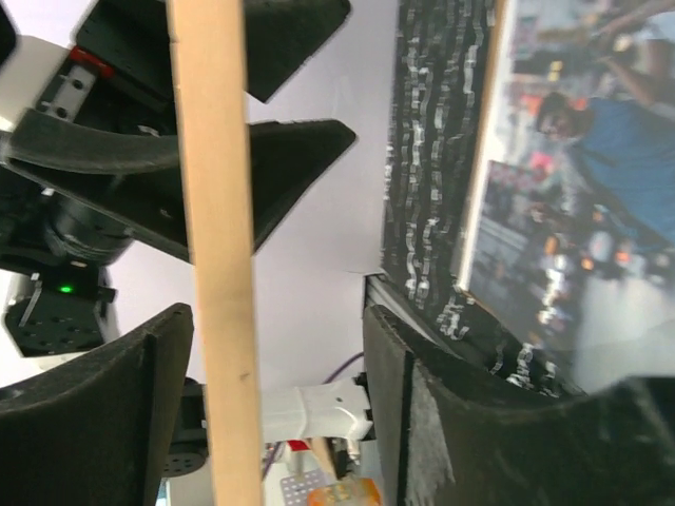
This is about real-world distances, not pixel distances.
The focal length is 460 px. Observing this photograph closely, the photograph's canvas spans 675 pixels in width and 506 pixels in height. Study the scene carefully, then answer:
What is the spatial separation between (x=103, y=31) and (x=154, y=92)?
0.117 feet

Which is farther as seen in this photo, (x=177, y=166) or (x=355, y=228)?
(x=355, y=228)

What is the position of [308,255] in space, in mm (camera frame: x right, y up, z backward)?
(-56, -5, -847)

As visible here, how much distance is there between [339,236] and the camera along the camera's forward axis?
0.851 m

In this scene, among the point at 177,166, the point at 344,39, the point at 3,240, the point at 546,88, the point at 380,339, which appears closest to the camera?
the point at 380,339

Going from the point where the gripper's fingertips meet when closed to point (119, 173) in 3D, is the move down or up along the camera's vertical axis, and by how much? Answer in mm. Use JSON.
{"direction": "up", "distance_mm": 48}

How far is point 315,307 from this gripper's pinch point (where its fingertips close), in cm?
75.3

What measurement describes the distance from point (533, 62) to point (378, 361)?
1.398 feet

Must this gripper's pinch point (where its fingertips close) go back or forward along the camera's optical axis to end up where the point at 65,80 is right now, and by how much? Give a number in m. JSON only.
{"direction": "forward", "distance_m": 0.045}

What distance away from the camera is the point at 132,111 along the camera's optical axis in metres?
0.222

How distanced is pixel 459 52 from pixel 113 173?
19.88 inches

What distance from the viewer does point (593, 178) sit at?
0.398 m

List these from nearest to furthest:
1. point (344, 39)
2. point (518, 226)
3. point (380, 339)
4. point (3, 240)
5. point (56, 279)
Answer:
1. point (380, 339)
2. point (3, 240)
3. point (56, 279)
4. point (518, 226)
5. point (344, 39)

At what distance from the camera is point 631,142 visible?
0.364m

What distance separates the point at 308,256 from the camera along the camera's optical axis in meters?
0.848

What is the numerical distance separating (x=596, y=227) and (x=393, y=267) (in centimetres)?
41.8

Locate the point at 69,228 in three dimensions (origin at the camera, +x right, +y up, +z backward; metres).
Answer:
(-0.153, 0.014, -0.248)

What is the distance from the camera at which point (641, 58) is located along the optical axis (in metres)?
0.350

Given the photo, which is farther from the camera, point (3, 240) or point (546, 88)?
point (546, 88)

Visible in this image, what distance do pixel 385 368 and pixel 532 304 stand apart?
0.414 meters

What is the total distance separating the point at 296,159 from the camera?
0.171 m

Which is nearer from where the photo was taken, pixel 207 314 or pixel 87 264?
pixel 207 314

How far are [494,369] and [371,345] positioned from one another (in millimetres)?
475

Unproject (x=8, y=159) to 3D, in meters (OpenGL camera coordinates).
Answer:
(-0.113, 0.032, -0.147)

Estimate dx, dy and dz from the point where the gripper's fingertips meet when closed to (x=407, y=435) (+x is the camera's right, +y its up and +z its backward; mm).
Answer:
(34, -15, 61)

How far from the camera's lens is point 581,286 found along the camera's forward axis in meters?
0.418

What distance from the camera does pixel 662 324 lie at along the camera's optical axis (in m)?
0.354
